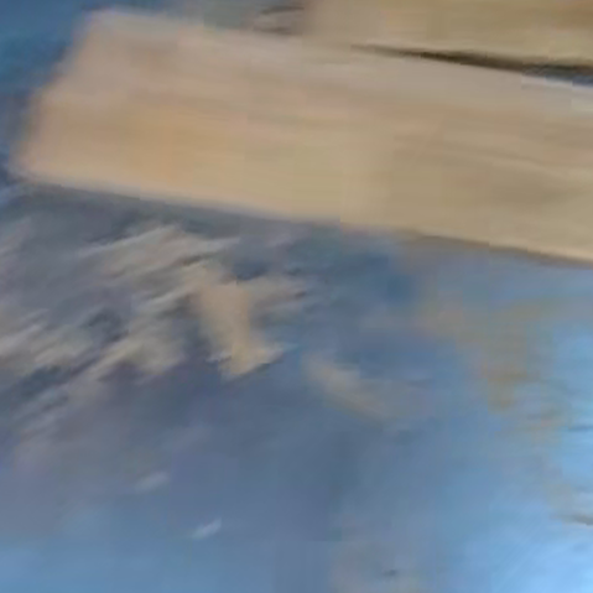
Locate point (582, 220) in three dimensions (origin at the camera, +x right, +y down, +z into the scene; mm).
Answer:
(193, -51, 656)

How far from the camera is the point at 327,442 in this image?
630mm

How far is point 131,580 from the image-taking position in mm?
608

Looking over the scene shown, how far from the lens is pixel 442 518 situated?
60.4cm

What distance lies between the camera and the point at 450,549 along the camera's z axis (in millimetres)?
597

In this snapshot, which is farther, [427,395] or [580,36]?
[580,36]

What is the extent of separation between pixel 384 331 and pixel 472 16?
0.868 ft

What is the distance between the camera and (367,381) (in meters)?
0.643

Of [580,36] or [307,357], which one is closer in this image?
[307,357]

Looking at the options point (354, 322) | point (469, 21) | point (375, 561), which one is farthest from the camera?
point (469, 21)

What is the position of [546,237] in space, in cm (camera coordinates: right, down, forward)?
(17.1, -4.0, 66.4)

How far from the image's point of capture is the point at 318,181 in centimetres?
68.0

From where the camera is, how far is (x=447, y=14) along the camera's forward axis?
0.740m

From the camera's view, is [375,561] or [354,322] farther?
[354,322]

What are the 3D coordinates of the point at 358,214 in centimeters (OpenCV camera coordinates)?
(4.3, -5.7, 68.4)

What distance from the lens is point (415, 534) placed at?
0.602 m

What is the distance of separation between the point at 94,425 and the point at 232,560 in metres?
0.123

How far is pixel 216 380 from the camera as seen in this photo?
65.4 cm

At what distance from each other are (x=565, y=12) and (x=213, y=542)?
18.43 inches

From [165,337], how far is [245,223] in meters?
0.095

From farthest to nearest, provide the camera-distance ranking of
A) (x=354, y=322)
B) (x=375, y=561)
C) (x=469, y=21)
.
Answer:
(x=469, y=21) → (x=354, y=322) → (x=375, y=561)

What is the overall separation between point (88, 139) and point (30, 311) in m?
0.124

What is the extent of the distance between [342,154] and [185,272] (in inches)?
5.30
